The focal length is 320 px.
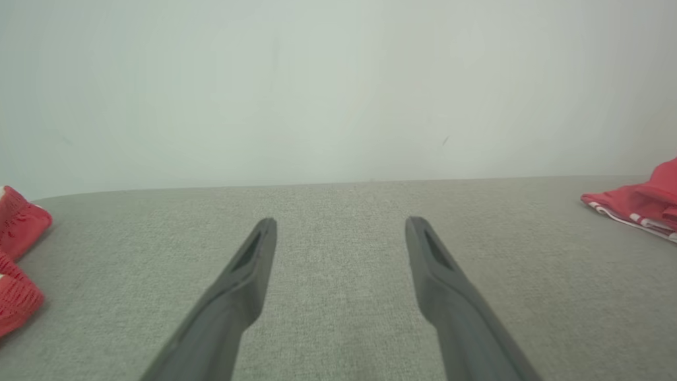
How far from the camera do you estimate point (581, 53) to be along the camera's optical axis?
0.509 m

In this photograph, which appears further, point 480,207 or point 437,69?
point 437,69

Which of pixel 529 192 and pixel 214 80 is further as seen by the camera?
pixel 214 80

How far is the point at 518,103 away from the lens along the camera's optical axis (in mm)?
531

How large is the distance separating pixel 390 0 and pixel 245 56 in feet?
0.695

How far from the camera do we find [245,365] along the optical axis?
0.155m

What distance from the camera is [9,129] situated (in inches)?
17.59

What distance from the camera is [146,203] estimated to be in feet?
1.037

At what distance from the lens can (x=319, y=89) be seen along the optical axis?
19.03 inches

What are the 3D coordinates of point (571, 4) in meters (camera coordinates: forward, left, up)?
(0.479, -0.345, 0.277)

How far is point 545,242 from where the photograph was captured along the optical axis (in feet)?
0.847

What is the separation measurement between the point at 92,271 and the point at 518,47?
59.7cm

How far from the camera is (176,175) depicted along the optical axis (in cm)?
50.6

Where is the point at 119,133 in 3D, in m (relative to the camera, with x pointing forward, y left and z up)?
(0.471, 0.325, 0.085)

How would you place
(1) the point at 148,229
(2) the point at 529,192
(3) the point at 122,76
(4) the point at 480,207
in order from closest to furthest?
(1) the point at 148,229, (4) the point at 480,207, (2) the point at 529,192, (3) the point at 122,76

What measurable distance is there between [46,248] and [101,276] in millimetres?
81

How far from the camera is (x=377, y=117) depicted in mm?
511

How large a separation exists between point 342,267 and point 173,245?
0.447ft

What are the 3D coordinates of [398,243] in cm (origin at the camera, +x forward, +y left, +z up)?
(24.9, -4.8, -4.2)

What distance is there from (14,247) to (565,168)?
2.530ft

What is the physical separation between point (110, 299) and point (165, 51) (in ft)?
1.202

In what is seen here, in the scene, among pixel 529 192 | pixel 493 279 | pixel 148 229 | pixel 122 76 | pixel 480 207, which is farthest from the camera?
pixel 122 76

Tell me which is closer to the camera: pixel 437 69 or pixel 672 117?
pixel 437 69
